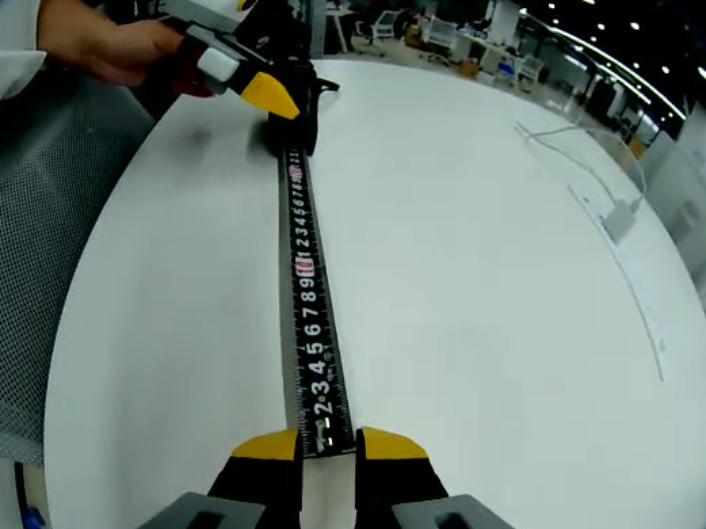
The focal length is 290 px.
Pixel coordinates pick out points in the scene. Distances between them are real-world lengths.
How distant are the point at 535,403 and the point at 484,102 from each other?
0.49m

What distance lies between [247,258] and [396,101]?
1.013 ft

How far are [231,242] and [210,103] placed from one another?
275 mm

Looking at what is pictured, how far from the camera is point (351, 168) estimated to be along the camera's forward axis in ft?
0.80

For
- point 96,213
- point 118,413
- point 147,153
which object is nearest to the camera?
point 118,413

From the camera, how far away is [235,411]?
0.12 meters

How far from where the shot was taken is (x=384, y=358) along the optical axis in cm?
15.3

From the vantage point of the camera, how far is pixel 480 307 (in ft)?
0.59

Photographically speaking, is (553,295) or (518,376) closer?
(518,376)

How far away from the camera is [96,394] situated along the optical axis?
10.9cm

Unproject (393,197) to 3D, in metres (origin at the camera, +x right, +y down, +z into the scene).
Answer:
(0.033, -0.055, 0.228)

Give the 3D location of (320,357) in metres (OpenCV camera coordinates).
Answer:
(-0.015, 0.043, 0.128)

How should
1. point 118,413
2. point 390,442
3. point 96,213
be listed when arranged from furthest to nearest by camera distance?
1. point 96,213
2. point 118,413
3. point 390,442

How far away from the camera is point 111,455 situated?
0.09 meters

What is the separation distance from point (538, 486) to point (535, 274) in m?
0.16

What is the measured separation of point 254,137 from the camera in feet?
0.86

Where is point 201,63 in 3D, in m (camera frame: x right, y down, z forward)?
(-0.120, -0.172, 0.171)

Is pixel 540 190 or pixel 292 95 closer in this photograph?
pixel 292 95

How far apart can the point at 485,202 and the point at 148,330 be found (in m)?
0.29

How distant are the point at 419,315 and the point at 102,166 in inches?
14.11

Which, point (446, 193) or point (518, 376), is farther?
point (446, 193)

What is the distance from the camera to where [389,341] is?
0.16 m

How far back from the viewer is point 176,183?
21.3 cm
